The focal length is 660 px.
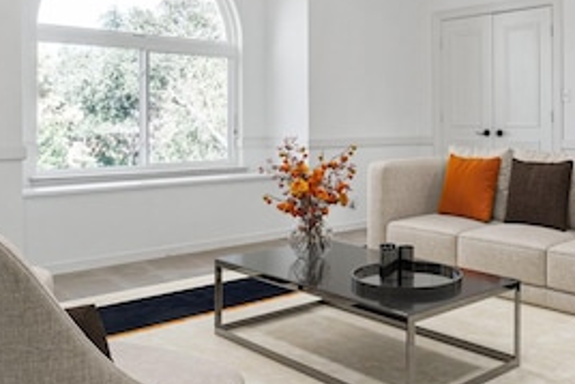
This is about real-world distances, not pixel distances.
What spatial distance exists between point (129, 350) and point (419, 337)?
1.73m

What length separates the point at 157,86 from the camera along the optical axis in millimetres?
5867

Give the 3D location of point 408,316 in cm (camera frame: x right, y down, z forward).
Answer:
(45, 44, 241)

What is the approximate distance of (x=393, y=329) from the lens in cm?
350

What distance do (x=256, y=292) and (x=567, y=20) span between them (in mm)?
3694

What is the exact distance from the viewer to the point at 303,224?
3.28m

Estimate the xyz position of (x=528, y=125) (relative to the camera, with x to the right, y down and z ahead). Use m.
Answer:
(2.32, -0.64, 6.07)

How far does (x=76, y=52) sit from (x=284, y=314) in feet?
9.81

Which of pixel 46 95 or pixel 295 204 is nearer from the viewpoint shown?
pixel 295 204

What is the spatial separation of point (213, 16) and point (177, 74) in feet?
2.23

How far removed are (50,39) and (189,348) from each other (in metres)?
3.05

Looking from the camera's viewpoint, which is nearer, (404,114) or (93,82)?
(93,82)

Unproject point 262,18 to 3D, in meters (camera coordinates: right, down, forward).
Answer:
(-0.23, -1.71, 6.40)

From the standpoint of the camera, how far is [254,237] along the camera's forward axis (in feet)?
19.9

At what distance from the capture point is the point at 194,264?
5165 mm

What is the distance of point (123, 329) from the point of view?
367cm

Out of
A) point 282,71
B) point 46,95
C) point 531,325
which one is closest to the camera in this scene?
point 531,325

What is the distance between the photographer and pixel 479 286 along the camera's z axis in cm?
276

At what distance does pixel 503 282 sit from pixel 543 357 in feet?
1.54

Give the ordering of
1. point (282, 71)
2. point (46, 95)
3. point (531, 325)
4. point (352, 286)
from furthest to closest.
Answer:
point (282, 71) → point (46, 95) → point (531, 325) → point (352, 286)

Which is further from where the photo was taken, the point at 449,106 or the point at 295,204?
the point at 449,106

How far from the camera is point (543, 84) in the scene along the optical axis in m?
5.87

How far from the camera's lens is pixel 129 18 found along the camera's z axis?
18.6ft
